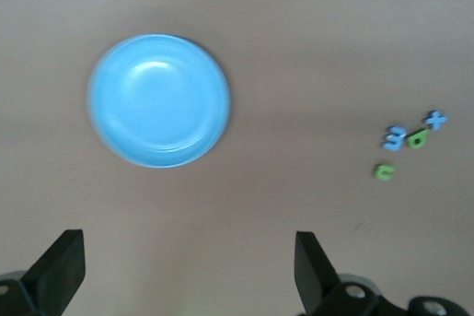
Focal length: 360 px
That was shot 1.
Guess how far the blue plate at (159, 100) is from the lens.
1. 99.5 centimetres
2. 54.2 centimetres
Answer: 2. 54.2 centimetres
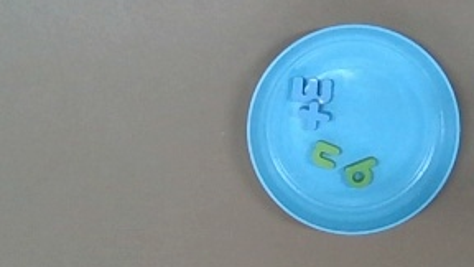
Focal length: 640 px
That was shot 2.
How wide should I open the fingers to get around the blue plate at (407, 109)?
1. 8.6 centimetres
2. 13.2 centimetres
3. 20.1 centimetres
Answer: 3. 20.1 centimetres
